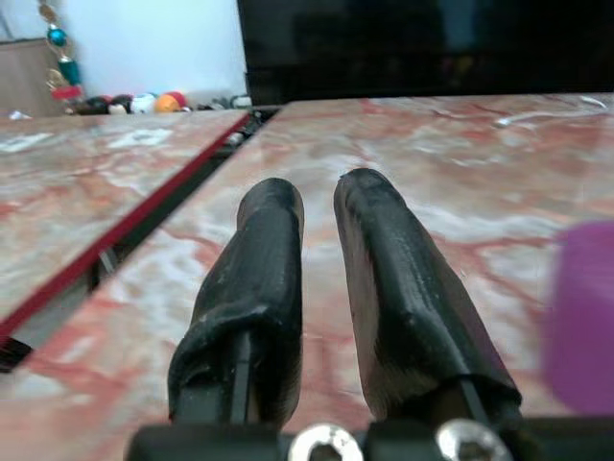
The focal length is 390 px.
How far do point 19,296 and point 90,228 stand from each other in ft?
0.390

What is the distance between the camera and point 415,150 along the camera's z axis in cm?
53.7

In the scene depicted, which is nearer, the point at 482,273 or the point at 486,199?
the point at 482,273

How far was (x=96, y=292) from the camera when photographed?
317mm

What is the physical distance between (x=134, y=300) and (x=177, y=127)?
1.963 feet

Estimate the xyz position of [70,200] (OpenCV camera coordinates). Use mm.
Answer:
(-318, -36, 520)

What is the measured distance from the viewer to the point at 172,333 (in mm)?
272

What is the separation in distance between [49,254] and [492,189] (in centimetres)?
47.7

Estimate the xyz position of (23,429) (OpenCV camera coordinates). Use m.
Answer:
(-0.159, 0.115, 0.218)

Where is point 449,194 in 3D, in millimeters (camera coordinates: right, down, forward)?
(156, -35, 414)

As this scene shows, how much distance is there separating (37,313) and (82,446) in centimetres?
19.2

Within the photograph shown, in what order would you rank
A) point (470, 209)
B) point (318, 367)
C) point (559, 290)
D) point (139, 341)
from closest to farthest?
point (559, 290)
point (318, 367)
point (139, 341)
point (470, 209)

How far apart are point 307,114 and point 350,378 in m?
0.622

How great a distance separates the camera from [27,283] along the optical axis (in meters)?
0.356

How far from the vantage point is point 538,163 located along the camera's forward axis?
46.7cm

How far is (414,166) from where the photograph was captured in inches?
19.21

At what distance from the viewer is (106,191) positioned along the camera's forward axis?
1.760 ft

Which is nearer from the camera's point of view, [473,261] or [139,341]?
[139,341]

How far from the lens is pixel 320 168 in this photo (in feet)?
1.667

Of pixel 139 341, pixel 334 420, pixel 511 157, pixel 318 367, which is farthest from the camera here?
pixel 511 157

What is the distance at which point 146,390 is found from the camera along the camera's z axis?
233 mm

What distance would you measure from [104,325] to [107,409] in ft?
0.253

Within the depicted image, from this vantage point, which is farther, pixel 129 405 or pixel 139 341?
pixel 139 341
